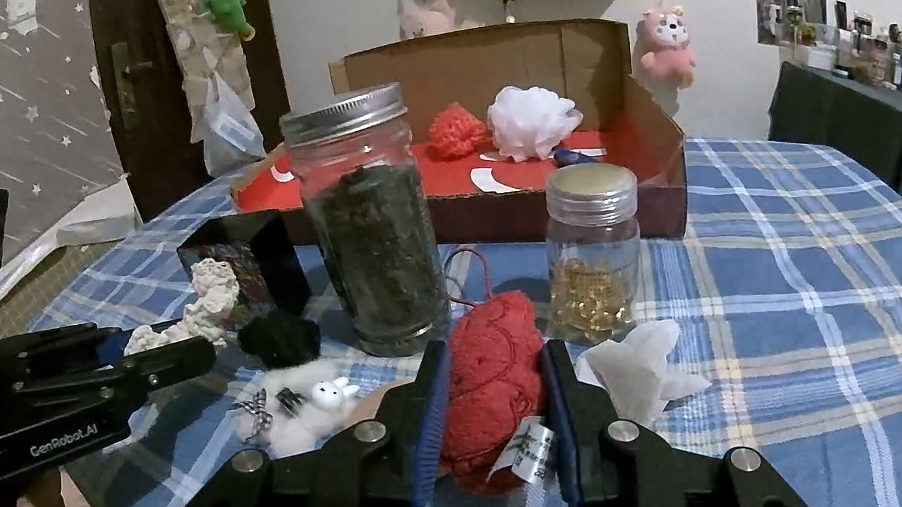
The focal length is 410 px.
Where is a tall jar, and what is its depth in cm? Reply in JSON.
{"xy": [354, 165], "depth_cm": 15.5}
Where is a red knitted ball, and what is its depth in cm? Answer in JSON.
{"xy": [497, 386], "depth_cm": 11.1}
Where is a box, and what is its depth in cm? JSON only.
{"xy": [579, 60], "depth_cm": 44.1}
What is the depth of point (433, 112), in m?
0.505
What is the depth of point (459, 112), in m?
0.439
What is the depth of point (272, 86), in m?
1.372
